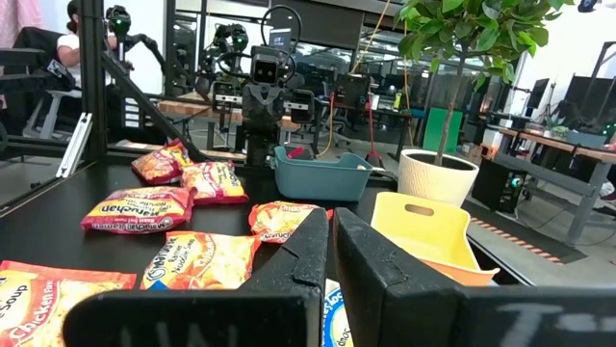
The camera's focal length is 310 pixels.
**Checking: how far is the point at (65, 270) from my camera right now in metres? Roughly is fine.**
0.3 m

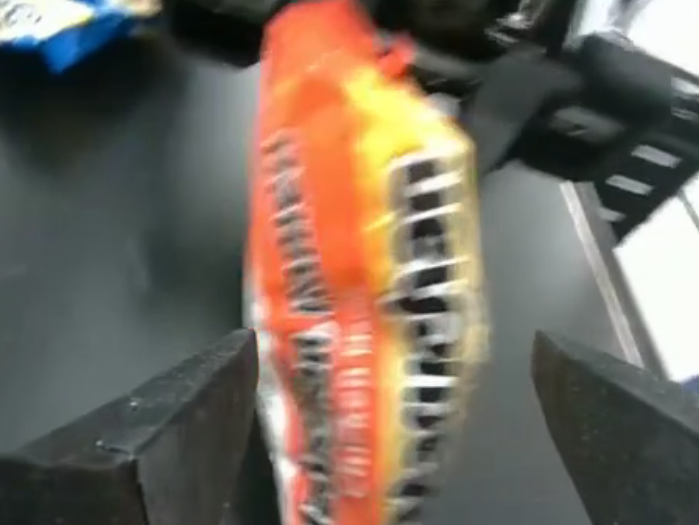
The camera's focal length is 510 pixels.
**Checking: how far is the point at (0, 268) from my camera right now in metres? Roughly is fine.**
0.2 m

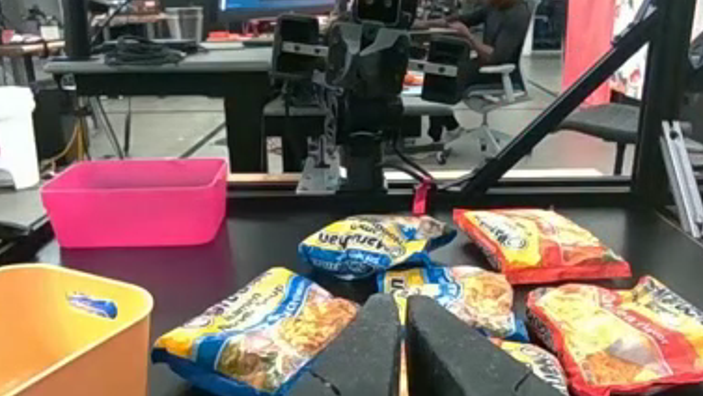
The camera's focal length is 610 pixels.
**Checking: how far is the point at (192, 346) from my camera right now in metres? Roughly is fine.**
0.4 m

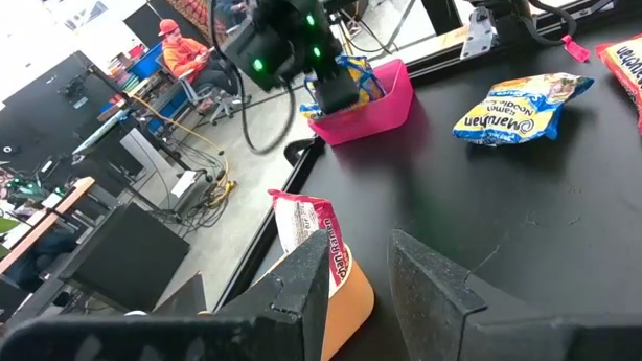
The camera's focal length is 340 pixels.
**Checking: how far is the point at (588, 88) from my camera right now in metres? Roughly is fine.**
0.4 m

